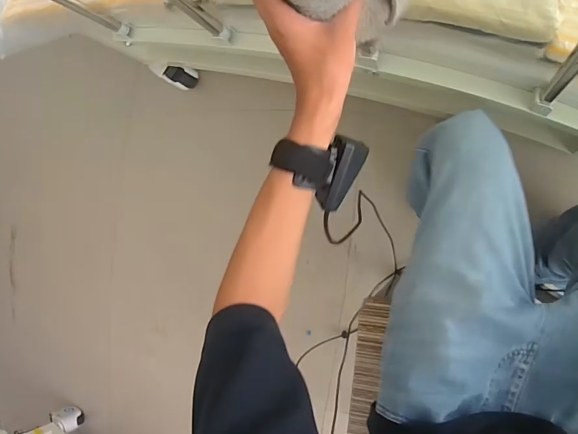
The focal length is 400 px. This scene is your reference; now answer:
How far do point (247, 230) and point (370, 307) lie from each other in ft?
0.982

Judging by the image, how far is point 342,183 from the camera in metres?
0.368

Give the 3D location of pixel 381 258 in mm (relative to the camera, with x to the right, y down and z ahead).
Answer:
(231, 103, 979)

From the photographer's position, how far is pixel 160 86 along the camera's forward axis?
117.4 cm

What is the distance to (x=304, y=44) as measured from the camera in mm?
300

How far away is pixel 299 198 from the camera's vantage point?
332 millimetres

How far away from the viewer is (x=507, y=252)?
396mm

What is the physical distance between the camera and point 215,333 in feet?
1.062

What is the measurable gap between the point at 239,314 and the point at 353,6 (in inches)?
10.66

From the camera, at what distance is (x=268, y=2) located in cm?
30.2

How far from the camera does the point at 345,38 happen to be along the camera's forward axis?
0.987ft

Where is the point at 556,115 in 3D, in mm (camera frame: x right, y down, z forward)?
(390, -150, 473)

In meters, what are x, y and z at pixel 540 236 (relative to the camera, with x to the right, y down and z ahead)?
(0.557, 0.042, 0.755)

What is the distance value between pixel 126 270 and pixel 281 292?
1097mm

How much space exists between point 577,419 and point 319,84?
449mm

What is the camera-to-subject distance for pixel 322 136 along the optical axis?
1.058ft

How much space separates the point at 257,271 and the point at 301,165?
0.093m
